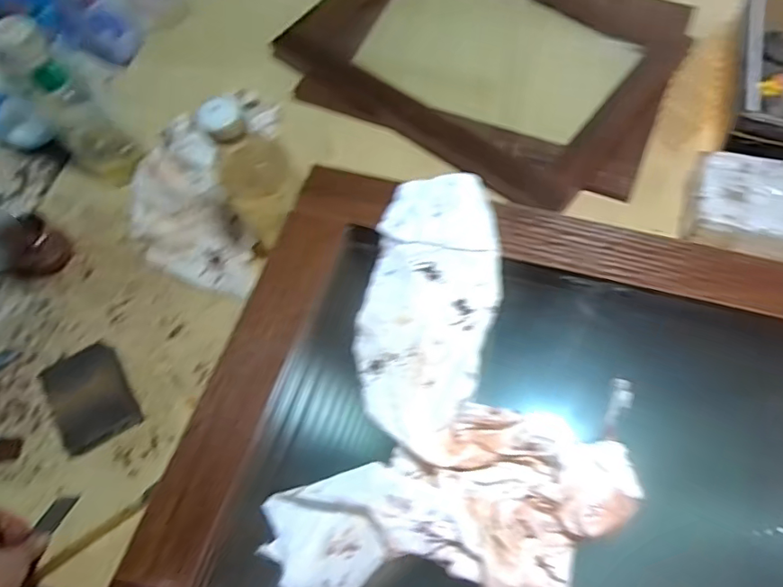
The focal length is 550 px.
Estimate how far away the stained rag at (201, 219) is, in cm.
63.9
